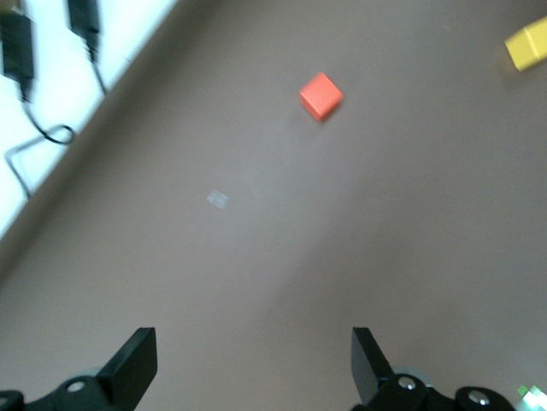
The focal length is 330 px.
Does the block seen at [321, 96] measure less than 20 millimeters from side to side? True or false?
False
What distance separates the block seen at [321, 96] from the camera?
The distance from the camera to the block seen at [321, 96] is 526 millimeters.
